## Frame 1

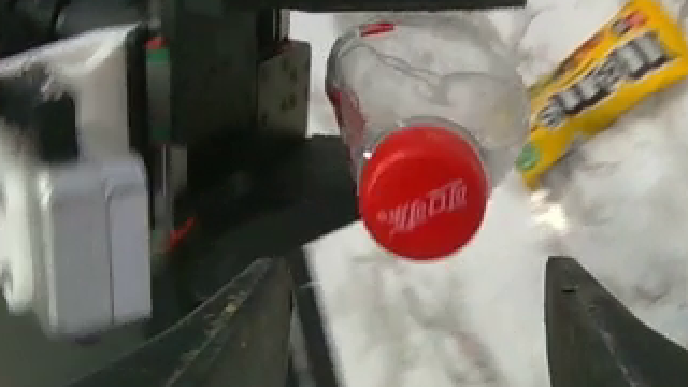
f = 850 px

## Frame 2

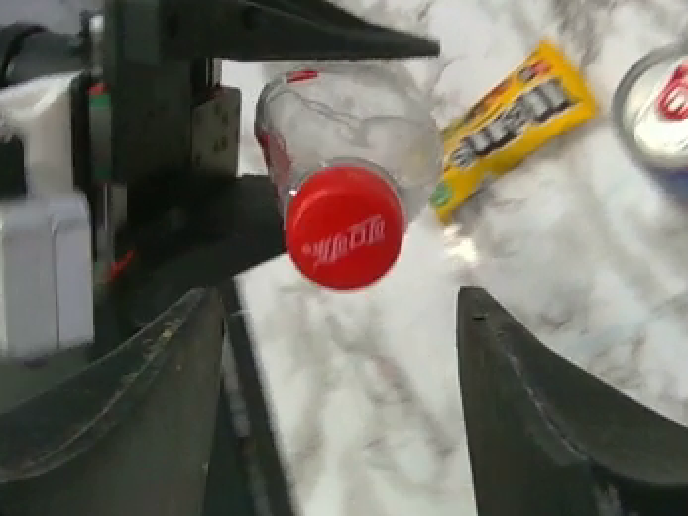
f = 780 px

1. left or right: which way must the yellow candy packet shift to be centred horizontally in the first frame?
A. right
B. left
B
